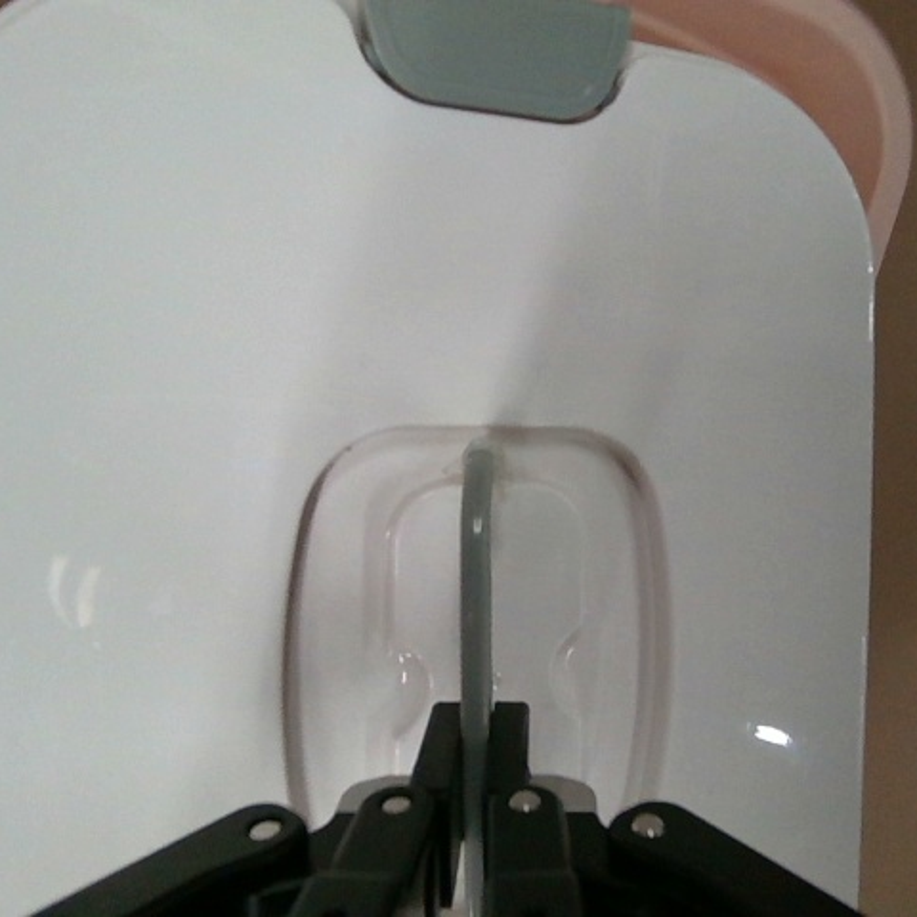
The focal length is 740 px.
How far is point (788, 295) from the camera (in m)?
0.214
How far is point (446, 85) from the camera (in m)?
0.195
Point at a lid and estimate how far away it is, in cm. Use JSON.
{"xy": [195, 342], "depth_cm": 19.0}
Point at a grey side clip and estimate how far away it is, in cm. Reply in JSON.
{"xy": [493, 56], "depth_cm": 19.5}
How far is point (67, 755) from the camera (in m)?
0.183
